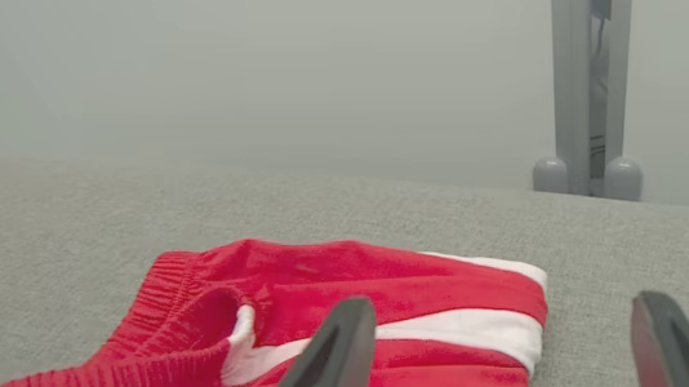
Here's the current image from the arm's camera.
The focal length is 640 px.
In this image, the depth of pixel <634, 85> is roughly 567 mm.
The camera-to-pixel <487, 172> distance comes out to 680 mm.
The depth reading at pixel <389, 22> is 654 mm.
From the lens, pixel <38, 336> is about 337 mm away.
